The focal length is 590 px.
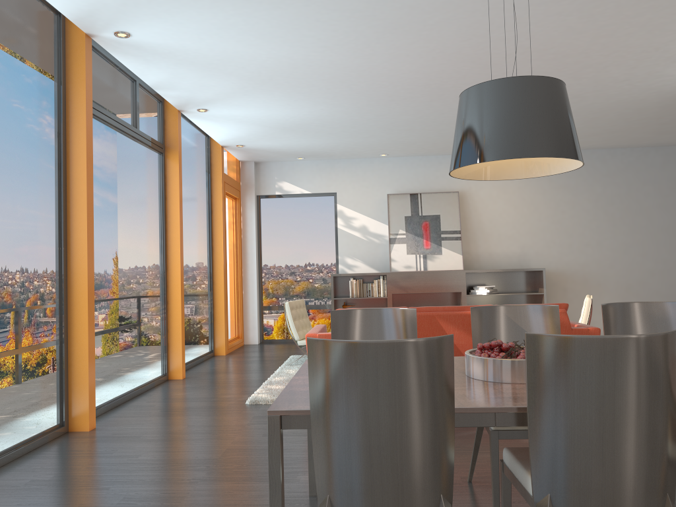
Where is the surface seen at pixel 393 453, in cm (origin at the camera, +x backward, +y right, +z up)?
(-179, 17, -63)

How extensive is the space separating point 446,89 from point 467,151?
423cm

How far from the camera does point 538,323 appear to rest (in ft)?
10.6

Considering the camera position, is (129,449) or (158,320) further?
(158,320)

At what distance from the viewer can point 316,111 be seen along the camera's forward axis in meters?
7.14

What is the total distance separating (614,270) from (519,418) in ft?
28.9

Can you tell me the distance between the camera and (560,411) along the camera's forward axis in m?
1.79

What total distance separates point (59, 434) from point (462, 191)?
292 inches

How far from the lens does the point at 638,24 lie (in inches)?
190

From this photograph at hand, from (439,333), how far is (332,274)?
4.36m

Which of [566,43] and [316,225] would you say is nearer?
[566,43]

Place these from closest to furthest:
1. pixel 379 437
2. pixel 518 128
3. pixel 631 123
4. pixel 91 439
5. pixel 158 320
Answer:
pixel 379 437
pixel 518 128
pixel 91 439
pixel 158 320
pixel 631 123

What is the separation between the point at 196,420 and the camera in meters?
4.78

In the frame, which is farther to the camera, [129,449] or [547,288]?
[547,288]

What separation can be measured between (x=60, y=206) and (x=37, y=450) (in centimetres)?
181

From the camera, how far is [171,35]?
4.78 metres

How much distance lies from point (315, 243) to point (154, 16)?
6.11m

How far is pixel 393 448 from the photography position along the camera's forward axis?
1792 mm

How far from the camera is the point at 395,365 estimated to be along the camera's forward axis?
1.76m

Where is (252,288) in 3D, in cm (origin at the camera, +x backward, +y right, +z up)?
(-1004, -147, -68)

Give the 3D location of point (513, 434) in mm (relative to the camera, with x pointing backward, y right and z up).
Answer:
(-2708, 811, -862)

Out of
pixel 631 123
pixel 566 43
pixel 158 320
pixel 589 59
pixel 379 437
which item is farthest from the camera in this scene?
pixel 631 123

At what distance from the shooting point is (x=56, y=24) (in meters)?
4.61
